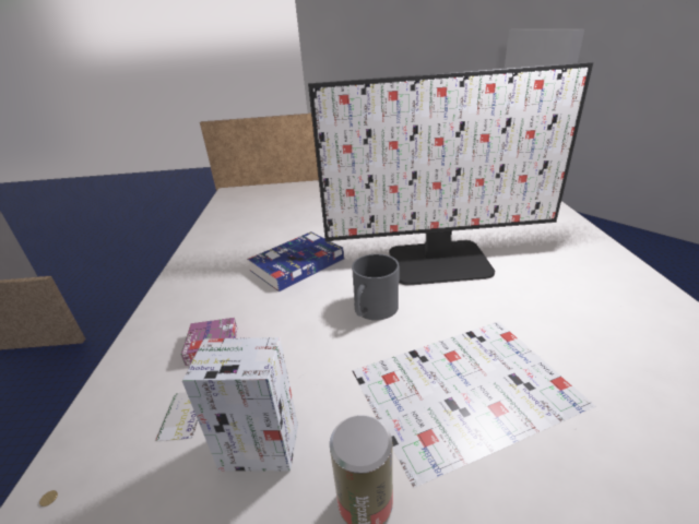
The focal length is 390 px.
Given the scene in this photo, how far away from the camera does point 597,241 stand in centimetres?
95.9

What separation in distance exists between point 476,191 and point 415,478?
574 mm

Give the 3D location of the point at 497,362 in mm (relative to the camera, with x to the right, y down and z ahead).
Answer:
(244, 167, 644)

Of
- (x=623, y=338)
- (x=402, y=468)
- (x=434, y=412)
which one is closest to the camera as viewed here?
(x=402, y=468)

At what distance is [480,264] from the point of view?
2.907 ft

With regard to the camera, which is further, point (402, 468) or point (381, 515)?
point (402, 468)

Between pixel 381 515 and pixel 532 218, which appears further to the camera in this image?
pixel 532 218

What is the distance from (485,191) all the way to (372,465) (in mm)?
629

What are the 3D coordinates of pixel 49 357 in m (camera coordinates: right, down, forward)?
(-1.594, 0.508, 2.076)

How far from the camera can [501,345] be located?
67.8 cm

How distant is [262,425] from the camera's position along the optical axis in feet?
1.512

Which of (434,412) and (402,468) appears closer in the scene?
(402,468)

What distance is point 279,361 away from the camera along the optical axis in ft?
1.538

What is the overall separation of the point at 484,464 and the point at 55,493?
551mm

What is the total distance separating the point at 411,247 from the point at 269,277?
35.6cm

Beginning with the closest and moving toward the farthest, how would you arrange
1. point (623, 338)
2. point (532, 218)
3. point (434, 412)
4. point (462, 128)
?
1. point (434, 412)
2. point (623, 338)
3. point (462, 128)
4. point (532, 218)

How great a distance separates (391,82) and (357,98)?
0.221ft

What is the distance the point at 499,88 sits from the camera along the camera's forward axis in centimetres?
72.8

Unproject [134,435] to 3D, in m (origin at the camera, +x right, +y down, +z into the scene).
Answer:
(-0.314, 0.253, 0.571)

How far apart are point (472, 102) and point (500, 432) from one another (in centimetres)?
57.4

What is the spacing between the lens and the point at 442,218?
0.859 m

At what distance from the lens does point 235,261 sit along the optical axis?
3.249 ft

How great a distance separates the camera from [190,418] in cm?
58.8
